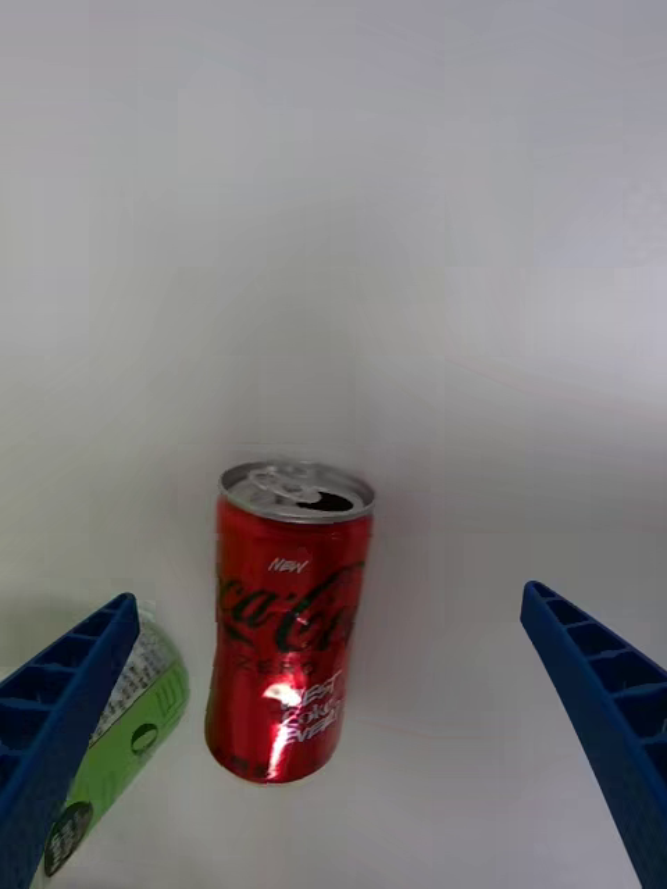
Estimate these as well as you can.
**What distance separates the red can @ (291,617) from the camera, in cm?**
Around 16.6 centimetres.

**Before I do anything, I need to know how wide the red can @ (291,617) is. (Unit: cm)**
Approximately 4.5 centimetres.

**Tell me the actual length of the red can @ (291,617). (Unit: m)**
around 0.112 metres

